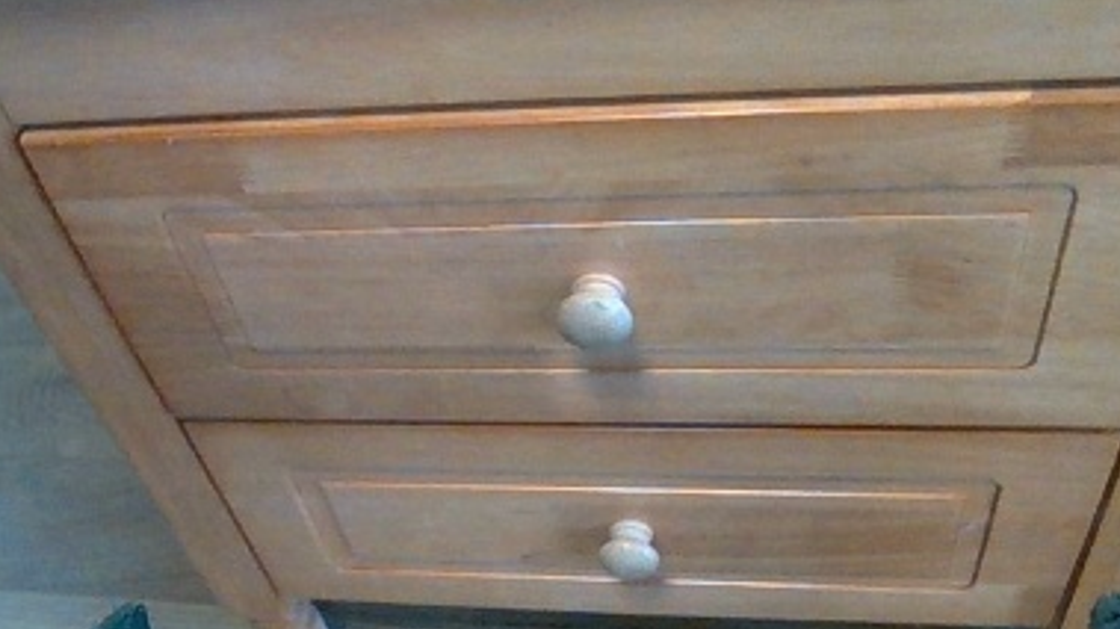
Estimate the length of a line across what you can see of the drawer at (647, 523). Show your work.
Real size ~ 36.8 cm
Endpoints: (239, 519), (1084, 529)
Size in the image = sqrt((1084 - 239)**2 + (529 - 519)**2) = 845 px
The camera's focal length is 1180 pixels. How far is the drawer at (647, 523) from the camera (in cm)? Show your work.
Depth = focal length * real size / size in the image = 1180 * 36.8 / 845 = 51.4 cm
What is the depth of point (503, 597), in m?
0.578
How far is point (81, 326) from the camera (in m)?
0.456
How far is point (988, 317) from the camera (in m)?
0.385
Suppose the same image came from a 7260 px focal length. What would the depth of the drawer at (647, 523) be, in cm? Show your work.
Depth = focal length * real size / size in the image = 7260 * 36.8 / 845 = 316.2 cm
